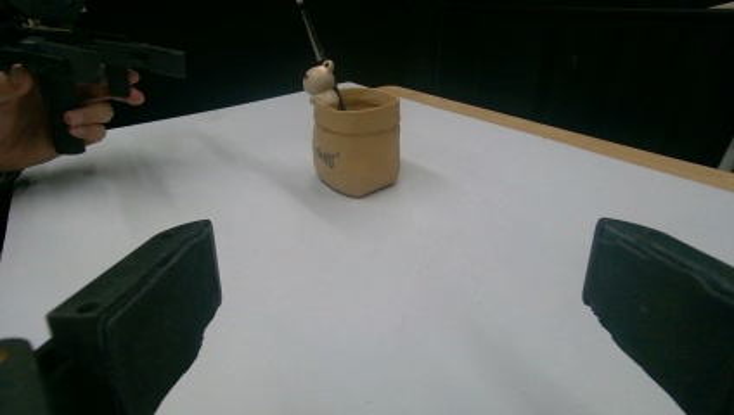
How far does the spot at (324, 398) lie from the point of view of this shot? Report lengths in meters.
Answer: Somewhere near 0.17 meters.
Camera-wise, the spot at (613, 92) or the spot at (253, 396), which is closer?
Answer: The spot at (253, 396) is nearer the lens.
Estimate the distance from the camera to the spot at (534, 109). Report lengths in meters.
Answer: Approximately 1.52 meters.
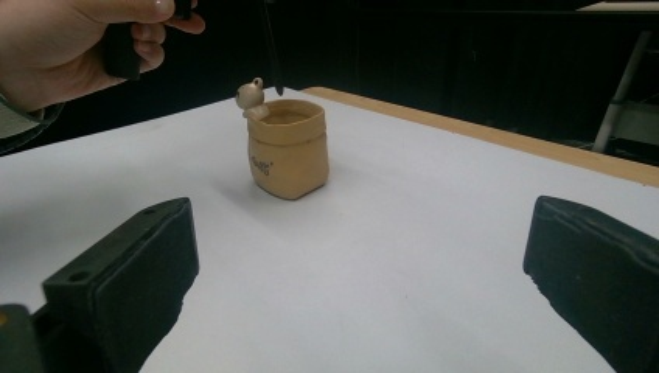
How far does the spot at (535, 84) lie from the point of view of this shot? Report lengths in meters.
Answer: Somewhere near 1.72 meters.
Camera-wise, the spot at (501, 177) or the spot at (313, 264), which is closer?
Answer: The spot at (313, 264) is nearer the lens.
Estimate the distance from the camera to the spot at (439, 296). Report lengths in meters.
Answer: Approximately 0.22 meters.
